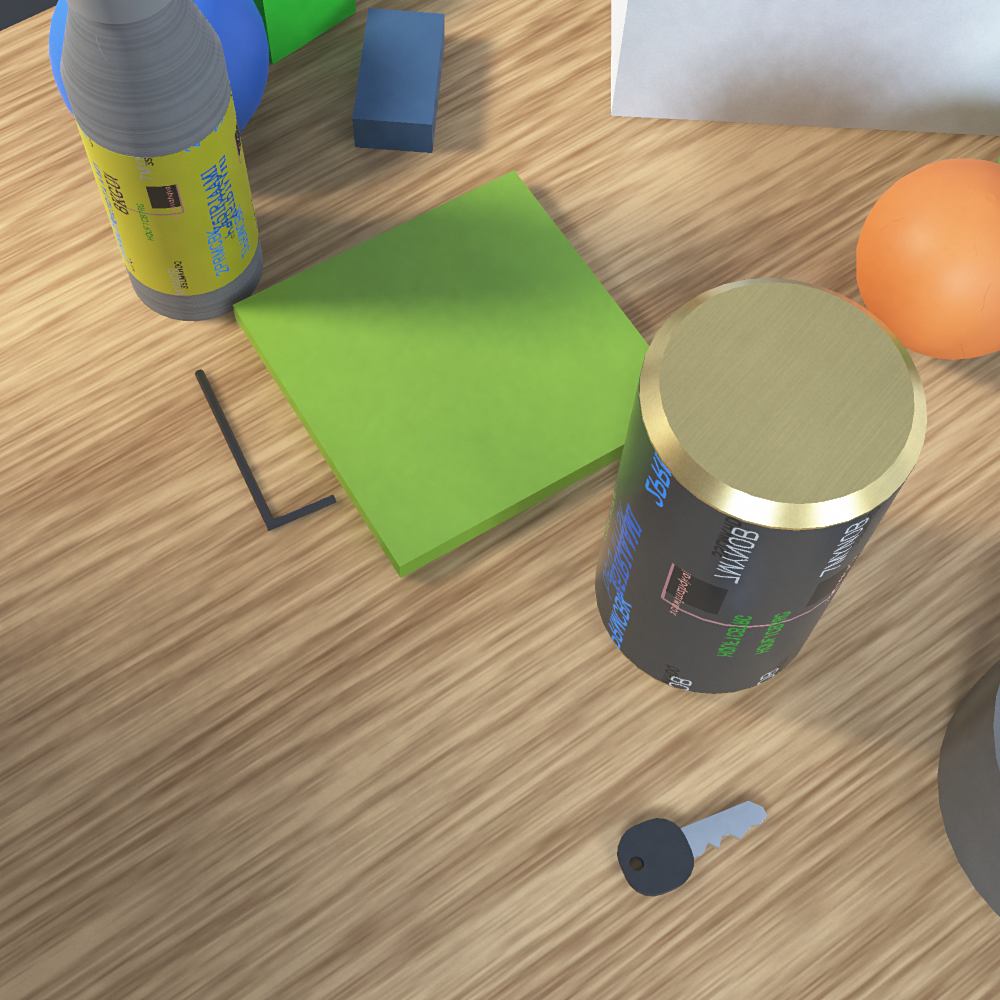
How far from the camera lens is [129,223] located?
17.16 inches

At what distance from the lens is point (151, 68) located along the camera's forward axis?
38.2 cm

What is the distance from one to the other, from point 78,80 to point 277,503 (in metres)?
0.14

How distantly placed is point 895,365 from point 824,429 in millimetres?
25

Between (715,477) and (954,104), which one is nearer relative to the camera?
(715,477)

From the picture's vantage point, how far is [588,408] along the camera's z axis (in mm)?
459

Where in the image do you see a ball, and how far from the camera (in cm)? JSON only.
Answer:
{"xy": [936, 259], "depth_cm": 43.4}

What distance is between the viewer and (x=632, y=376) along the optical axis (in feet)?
1.52

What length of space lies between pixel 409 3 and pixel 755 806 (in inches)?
12.49

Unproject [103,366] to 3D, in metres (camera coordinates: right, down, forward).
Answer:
(-0.127, -0.043, 0.470)

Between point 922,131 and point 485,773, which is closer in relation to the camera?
point 485,773

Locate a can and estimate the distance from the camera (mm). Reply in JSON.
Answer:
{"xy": [752, 479], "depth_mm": 322}

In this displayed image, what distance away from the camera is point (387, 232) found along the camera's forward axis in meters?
0.49

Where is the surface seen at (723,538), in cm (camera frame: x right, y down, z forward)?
(5.1, 0.9, 33.3)

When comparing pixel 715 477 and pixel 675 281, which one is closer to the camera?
pixel 715 477

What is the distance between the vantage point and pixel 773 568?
0.34 meters

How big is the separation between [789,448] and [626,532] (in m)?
0.06

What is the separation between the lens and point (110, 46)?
376mm

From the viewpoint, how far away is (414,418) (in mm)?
456
